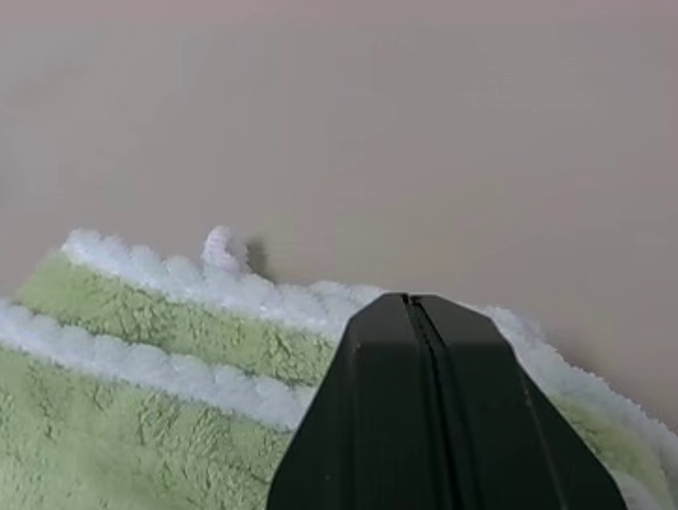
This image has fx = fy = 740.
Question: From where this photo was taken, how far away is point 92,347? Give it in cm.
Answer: 14.3 centimeters from the camera.

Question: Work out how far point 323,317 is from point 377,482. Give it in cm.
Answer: It's about 6.5 centimeters.

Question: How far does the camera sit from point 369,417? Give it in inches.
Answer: About 2.6 inches from the camera.

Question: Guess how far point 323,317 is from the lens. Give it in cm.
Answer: I'd say 12.5 centimeters.

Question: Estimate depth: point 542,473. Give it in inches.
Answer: Approximately 2.5 inches.

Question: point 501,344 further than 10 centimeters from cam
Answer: nope

